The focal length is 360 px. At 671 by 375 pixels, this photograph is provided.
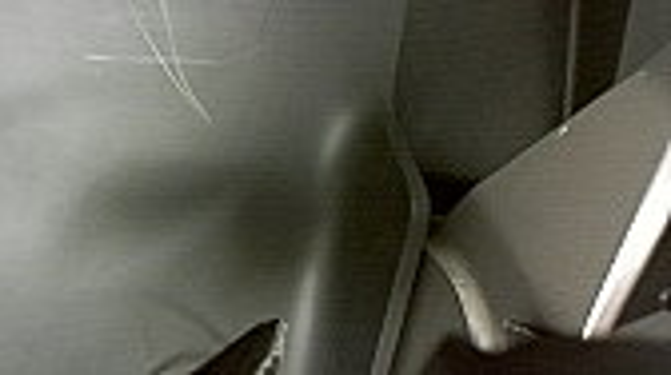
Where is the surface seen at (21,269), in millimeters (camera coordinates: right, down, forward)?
(-123, 29, 142)

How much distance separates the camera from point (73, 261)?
0.488 ft

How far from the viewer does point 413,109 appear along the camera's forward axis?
22.8 centimetres

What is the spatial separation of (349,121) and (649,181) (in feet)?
0.39

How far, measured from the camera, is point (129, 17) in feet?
0.47

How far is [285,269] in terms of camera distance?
0.18m

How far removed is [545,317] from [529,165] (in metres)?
0.06

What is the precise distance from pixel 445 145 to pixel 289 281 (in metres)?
0.14

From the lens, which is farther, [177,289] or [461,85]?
[461,85]

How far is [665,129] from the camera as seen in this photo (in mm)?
108

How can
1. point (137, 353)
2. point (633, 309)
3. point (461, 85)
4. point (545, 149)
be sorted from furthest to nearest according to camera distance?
point (461, 85)
point (137, 353)
point (545, 149)
point (633, 309)

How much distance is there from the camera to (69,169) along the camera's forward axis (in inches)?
5.65

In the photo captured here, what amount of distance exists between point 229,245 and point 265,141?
52mm

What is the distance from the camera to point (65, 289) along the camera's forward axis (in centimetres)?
14.9

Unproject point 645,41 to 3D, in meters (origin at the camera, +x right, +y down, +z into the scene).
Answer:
(0.233, -0.116, 0.263)

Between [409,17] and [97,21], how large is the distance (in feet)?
0.55

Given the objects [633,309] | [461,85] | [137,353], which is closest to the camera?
[633,309]

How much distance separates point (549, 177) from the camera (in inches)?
5.07

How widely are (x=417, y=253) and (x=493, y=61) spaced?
170mm

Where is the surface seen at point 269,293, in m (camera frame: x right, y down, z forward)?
(-0.031, 0.048, 0.181)

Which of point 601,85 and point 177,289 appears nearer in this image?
point 177,289

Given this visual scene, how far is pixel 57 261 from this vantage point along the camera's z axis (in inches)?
5.77

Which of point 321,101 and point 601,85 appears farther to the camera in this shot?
point 601,85
